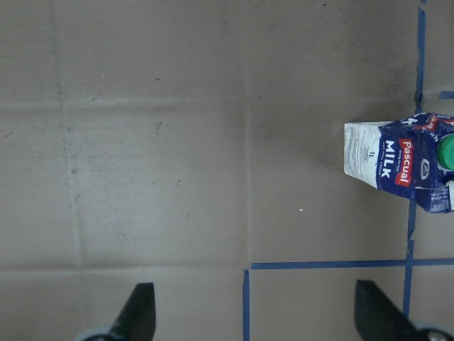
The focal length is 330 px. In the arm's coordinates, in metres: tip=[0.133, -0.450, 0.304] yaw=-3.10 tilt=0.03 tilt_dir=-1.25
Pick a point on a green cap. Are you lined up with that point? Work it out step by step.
Green cap: at (443, 150)
Where the gripper would land: (240, 195)
Gap right in the image ≈ 0.162 m
Gap up in the image ≈ 0.062 m
Image right, in the arm's axes = (cos(yaw), sin(yaw)) = (cos(-3.10), sin(-3.10)) = (-0.999, -0.042)
Image up, in the arm's axes = (-sin(yaw), cos(yaw)) = (0.042, -0.999)
Move = gap right × image right + gap up × image up = 0.162 × (-0.999, -0.042) + 0.062 × (0.042, -0.999) = (-0.159, -0.069) m
Goal = tip + move = (0.133, -0.450) + (-0.159, -0.069) = (-0.026, -0.519) m
Distance to move = √((-0.159)² + (-0.069)²) = 0.173 m
Lined up (within 0.02 m)? 0.173 ≥ 0.02, so no
